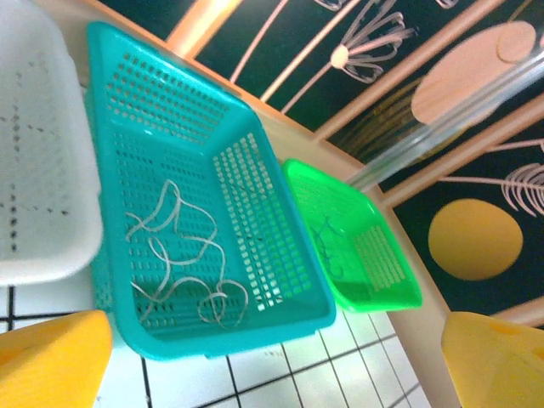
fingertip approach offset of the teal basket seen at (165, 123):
41 centimetres.
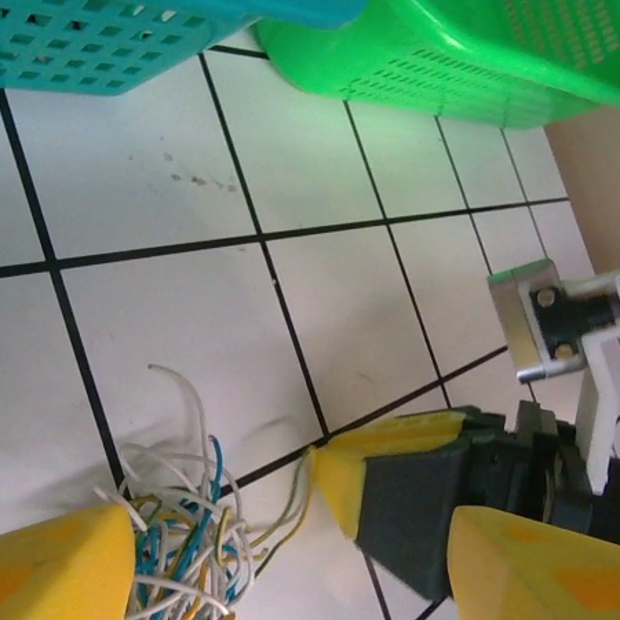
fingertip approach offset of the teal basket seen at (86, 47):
13 centimetres.
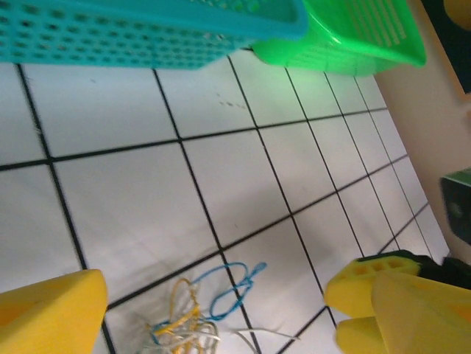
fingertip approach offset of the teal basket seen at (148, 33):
13 centimetres.
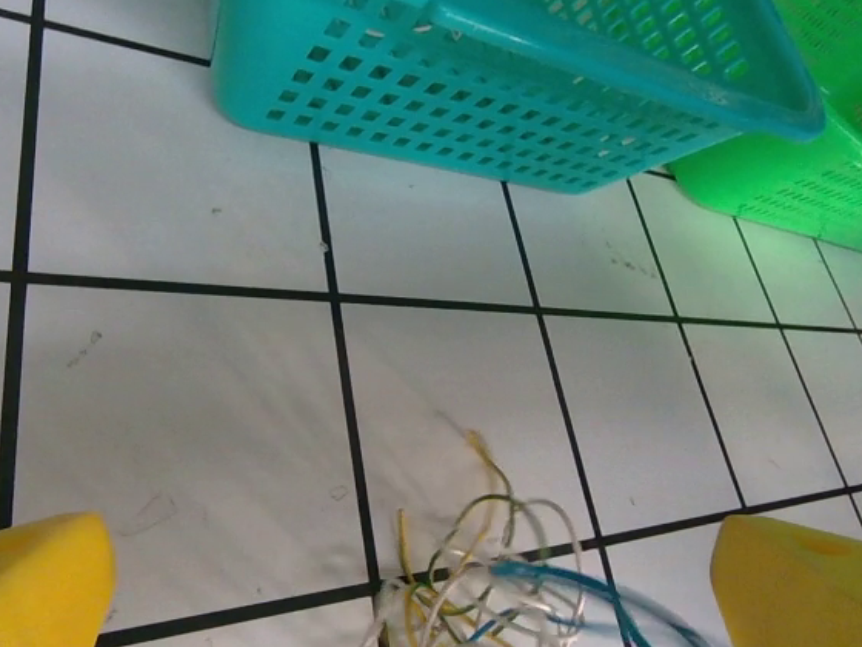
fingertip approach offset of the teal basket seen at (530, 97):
16 centimetres.
